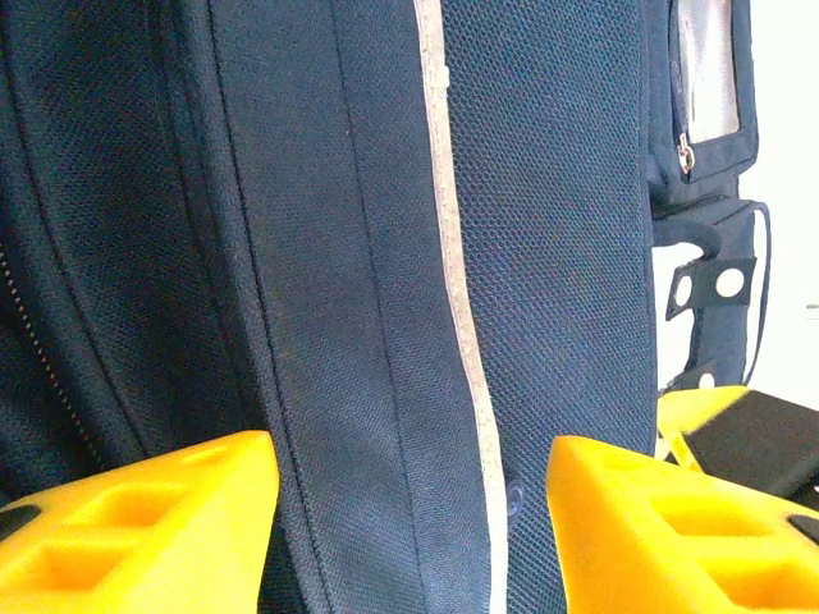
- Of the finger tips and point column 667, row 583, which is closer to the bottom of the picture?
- point column 667, row 583
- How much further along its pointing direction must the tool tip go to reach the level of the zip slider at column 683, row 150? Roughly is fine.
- 0.17 meters
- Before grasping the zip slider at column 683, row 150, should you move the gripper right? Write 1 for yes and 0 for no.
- 1
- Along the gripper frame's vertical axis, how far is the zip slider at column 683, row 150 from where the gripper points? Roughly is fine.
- up: 0.02 meters
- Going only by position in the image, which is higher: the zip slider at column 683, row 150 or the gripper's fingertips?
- the zip slider at column 683, row 150
